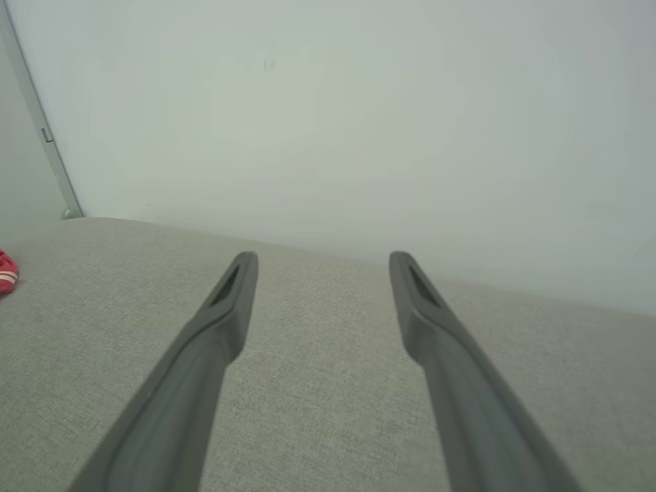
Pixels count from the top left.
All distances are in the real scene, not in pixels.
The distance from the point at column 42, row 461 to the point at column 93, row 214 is 0.879 m.
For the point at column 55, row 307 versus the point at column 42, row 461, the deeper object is the point at column 55, row 307.
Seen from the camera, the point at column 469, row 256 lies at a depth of 0.615 m.
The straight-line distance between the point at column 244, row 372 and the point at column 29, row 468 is 0.165 m.
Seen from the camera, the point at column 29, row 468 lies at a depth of 0.224 m.
